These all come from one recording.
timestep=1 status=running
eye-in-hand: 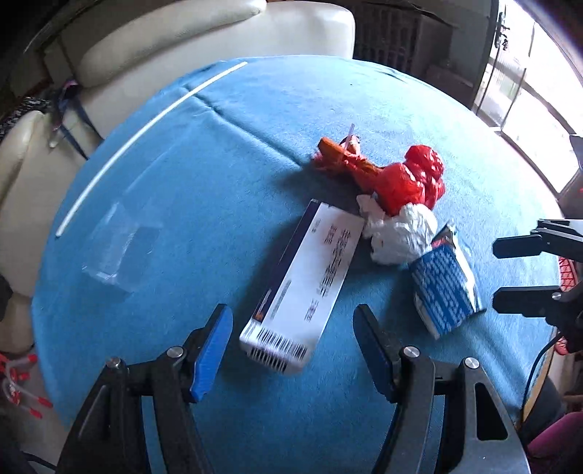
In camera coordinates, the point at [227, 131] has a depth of 25.7 centimetres.
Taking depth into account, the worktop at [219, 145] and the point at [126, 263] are 17.3 centimetres apart.
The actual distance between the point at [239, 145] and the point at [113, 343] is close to 25.0 centimetres.
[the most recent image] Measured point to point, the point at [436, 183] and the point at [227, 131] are 25.2 centimetres apart.
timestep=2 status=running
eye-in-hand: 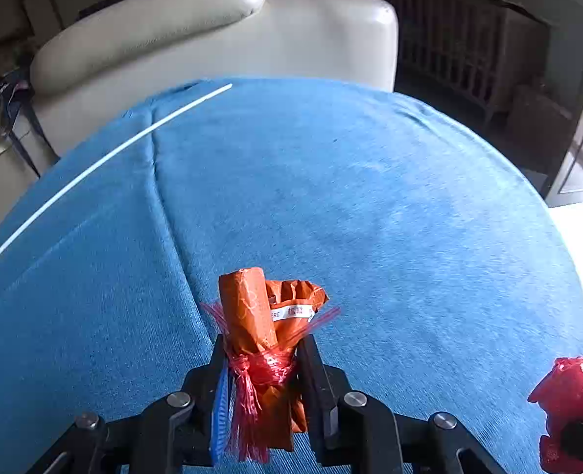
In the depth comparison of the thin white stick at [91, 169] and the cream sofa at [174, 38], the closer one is the thin white stick.
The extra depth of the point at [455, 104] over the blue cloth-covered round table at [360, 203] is 141.0 centimetres.
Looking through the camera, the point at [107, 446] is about 5.3 centimetres away.
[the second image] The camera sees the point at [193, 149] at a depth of 39.3 centimetres.
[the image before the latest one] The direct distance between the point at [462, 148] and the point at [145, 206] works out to 42.1 centimetres.
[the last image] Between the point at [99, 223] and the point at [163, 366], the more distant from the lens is the point at [99, 223].
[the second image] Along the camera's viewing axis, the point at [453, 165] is 33.0 centimetres out.
